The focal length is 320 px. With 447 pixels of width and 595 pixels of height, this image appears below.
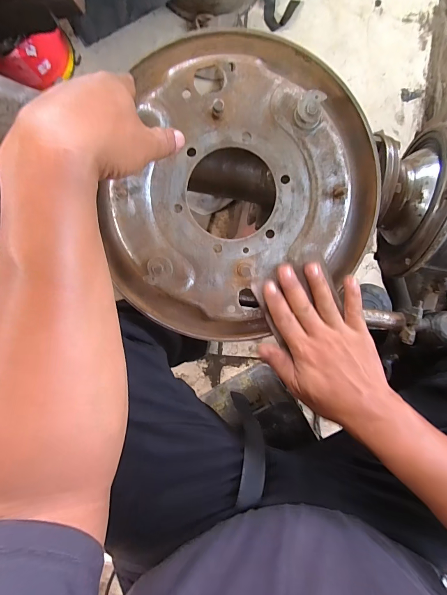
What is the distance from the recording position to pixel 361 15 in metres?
0.655

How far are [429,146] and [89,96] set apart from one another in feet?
1.287

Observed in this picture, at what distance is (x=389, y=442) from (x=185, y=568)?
19.2cm

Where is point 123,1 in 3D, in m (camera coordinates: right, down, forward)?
(-0.172, -0.513, 0.551)

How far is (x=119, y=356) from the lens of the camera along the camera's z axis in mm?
218

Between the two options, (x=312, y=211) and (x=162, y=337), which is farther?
(x=162, y=337)

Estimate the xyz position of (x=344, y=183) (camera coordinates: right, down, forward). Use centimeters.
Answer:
(12.4, -11.7, 32.8)

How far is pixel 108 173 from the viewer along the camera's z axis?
21.1 cm

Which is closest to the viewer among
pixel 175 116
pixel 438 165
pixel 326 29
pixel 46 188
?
pixel 46 188

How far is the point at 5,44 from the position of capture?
50.8 centimetres

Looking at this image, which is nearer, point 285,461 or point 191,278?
point 191,278

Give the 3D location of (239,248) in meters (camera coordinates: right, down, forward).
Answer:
(0.017, -0.052, 0.337)

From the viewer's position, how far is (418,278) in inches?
27.62

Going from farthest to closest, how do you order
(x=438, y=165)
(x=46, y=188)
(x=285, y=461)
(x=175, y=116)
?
(x=285, y=461) → (x=438, y=165) → (x=175, y=116) → (x=46, y=188)

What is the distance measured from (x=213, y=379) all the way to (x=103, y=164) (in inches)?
23.56

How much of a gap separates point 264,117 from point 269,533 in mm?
391

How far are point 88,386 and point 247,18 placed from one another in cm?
78.9

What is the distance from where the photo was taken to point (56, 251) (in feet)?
0.596

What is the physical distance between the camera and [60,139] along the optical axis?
16.8 cm

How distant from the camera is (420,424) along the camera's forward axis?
0.281 meters

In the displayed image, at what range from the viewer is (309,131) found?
32.1cm

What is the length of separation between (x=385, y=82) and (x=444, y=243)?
523 mm

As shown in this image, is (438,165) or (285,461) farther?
(285,461)
